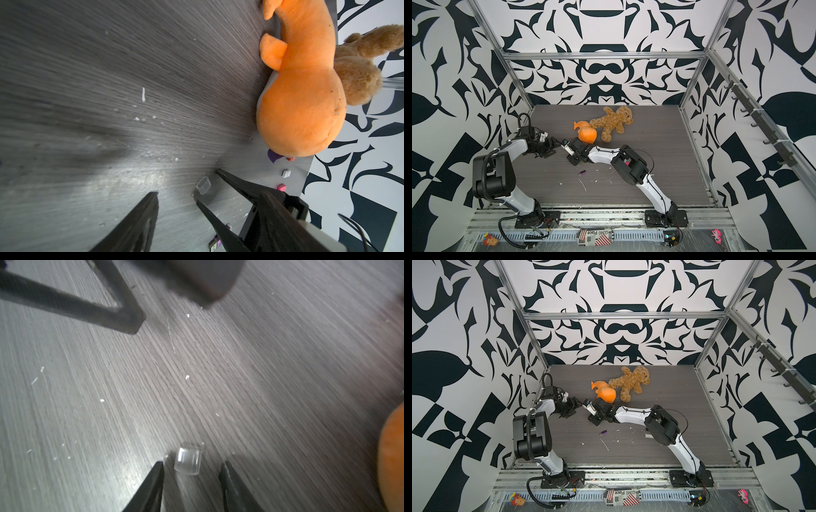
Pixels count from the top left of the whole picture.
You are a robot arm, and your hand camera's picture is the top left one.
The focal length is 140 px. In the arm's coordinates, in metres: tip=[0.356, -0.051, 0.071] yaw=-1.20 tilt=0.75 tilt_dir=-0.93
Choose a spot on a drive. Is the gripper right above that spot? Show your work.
Drive: at (215, 243)
Spot straight below the gripper: (167, 165)
Gap right in the picture ≈ 0.067 m
Gap up in the picture ≈ -0.164 m
Picture right, in the arm's axes = (cos(yaw), sin(yaw)) = (cos(-1.20), sin(-1.20)) = (0.362, -0.932)
Picture up, in the arm's axes = (-sin(yaw), cos(yaw)) = (0.932, 0.362)
Move = gap right × picture right + gap up × picture up = 0.067 × (0.362, -0.932) + (-0.164) × (0.932, 0.362) = (-0.129, -0.122) m
New position = tip + move = (0.356, -0.051) + (-0.129, -0.122) = (0.227, -0.173) m
Distance to move = √((-0.129)² + (-0.122)²) = 0.178 m
Lined up (within 0.02 m)? 0.178 ≥ 0.02, so no
